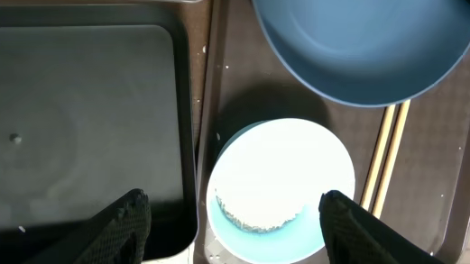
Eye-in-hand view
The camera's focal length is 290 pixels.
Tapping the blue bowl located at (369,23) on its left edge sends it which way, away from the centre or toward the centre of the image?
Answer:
away from the centre
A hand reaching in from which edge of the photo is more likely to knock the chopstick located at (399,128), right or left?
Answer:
right
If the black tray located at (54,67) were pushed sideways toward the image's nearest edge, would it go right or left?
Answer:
left
